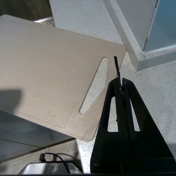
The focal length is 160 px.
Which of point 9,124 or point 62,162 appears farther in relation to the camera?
point 62,162

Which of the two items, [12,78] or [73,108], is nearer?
[73,108]

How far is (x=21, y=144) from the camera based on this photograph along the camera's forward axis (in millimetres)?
853

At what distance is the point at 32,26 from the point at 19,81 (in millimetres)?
165

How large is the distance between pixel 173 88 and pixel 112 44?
0.181 m

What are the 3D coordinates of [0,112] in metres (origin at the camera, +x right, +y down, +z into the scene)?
(-0.241, 0.068, 0.465)

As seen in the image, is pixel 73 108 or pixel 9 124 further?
pixel 9 124

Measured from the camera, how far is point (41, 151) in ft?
3.724

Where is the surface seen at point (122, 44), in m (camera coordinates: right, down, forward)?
(0.088, -0.108, 0.387)

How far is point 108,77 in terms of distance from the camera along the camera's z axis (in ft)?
1.160

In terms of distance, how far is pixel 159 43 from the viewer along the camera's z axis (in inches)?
12.00

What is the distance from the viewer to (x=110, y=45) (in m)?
0.390

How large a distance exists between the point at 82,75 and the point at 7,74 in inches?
6.83

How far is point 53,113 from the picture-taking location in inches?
13.22

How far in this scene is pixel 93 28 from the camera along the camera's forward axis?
0.420m

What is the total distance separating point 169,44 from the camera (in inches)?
12.68

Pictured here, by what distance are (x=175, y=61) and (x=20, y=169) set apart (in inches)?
46.82
